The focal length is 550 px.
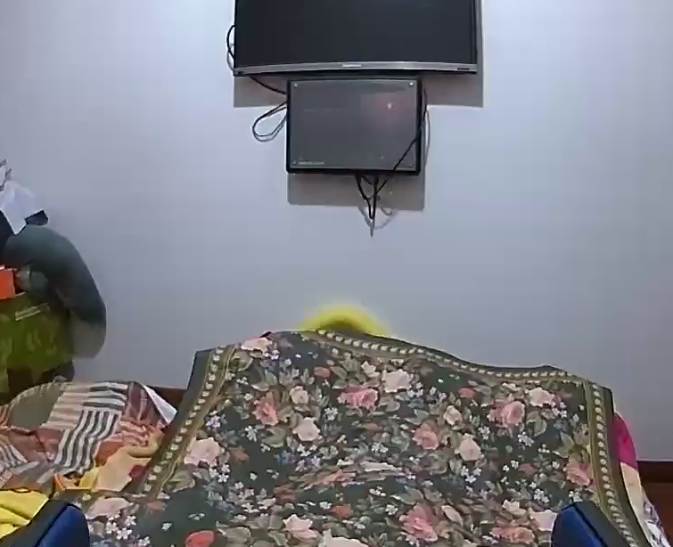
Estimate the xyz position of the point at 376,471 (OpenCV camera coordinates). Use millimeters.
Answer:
(53, 254, 676)

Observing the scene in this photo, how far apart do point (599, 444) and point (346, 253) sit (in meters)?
1.031

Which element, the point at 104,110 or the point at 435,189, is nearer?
the point at 435,189

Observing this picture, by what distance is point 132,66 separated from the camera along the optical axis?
1734 mm

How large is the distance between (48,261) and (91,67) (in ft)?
2.376

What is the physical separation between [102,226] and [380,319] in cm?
102.0

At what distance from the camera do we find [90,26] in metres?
1.741

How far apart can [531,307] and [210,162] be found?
3.648ft

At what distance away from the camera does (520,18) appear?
4.951 feet

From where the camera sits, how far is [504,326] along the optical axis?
1.656 m

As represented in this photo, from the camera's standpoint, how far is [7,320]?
1516 mm

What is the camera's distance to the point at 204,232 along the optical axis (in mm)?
1774

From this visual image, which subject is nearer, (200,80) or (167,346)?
(200,80)

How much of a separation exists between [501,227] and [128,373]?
1.385 metres

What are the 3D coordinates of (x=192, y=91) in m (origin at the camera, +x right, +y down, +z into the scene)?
(-0.466, -0.613, 1.713)

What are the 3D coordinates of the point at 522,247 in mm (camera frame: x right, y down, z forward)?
(564, -91, 1611)

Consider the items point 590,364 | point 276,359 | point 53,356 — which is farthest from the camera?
point 53,356

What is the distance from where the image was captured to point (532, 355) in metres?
1.654

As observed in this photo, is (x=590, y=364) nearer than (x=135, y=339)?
Yes

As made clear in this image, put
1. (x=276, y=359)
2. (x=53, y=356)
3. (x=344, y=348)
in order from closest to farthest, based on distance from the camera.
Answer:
(x=276, y=359), (x=344, y=348), (x=53, y=356)

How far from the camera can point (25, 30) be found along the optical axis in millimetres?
1787

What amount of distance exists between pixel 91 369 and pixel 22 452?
99.4 centimetres

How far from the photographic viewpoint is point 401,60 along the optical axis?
5.018ft
